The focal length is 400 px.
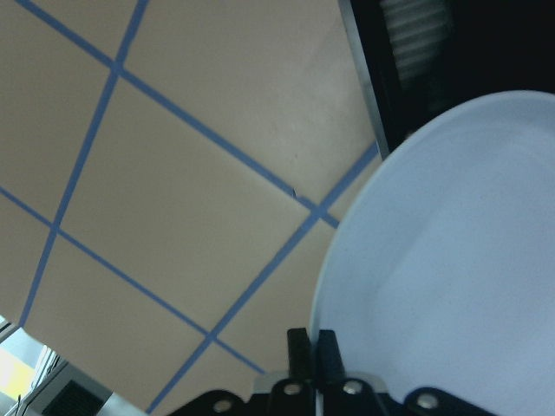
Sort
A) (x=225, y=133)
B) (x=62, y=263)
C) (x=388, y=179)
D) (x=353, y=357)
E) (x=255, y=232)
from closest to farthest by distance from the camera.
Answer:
(x=388, y=179) → (x=353, y=357) → (x=225, y=133) → (x=255, y=232) → (x=62, y=263)

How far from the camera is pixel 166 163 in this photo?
386 millimetres

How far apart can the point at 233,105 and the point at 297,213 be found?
0.111 metres

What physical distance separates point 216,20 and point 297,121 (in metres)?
0.103

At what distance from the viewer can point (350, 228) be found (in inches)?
6.54

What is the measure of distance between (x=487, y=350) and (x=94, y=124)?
377 millimetres

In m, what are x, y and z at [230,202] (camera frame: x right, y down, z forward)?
(-0.047, -0.007, 0.382)

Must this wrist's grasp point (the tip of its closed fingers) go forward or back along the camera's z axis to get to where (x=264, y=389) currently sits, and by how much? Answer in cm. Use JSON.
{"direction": "back", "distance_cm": 3.9}

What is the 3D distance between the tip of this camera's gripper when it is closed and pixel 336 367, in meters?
0.034

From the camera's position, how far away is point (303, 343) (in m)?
0.144

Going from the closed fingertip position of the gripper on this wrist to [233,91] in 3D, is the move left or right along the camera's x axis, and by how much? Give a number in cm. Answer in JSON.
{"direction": "left", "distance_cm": 5.1}

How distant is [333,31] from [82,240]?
1.150ft

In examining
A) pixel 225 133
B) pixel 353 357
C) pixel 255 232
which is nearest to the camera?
pixel 353 357

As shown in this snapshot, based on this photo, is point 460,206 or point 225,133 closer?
point 460,206

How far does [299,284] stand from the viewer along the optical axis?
0.397 metres

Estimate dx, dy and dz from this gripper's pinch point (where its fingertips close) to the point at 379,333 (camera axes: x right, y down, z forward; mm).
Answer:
(35, 2, 33)

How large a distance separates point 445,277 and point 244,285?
25.8 cm

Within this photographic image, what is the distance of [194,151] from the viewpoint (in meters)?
0.372

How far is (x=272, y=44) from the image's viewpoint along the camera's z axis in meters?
0.317

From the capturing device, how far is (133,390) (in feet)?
1.760

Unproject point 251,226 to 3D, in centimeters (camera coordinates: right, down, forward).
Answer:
(-2.8, 1.6, 38.6)

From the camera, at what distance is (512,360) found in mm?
207

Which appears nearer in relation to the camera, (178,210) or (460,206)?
(460,206)

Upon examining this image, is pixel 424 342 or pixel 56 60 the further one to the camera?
pixel 56 60

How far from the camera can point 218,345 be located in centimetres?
45.9

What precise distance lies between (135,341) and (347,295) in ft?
1.315

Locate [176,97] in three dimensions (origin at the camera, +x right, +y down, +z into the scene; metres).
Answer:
(-0.092, -0.100, 0.357)
